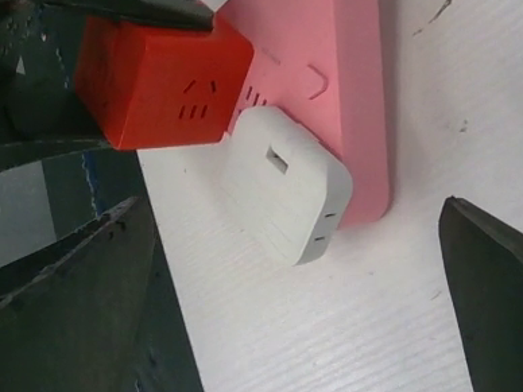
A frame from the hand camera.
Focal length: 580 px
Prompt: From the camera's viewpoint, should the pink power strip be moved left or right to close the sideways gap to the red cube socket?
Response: Left.

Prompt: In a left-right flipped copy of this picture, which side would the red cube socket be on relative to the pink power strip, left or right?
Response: Right.

